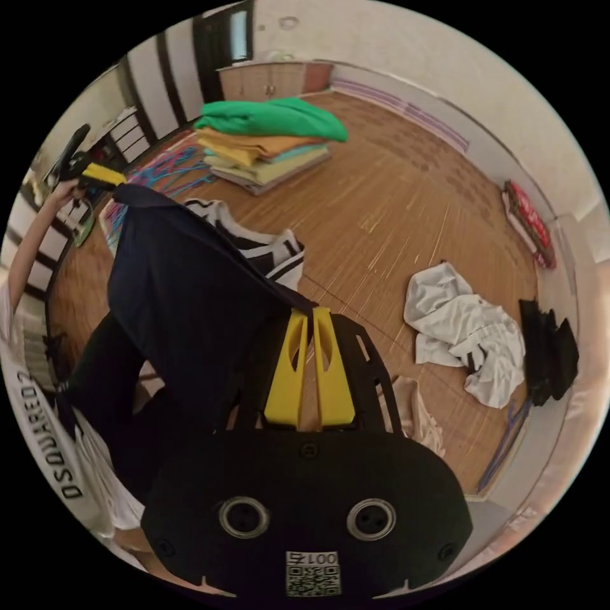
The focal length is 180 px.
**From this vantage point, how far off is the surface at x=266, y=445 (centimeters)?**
4.5 centimeters.

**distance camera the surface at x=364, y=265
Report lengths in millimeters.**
393 millimeters.

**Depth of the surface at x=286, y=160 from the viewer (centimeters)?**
36.3 centimeters.

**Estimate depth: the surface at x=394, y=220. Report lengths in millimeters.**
437 millimeters.

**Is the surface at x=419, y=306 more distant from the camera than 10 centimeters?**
Yes.

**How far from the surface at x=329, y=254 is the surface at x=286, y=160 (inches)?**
11.2 inches.

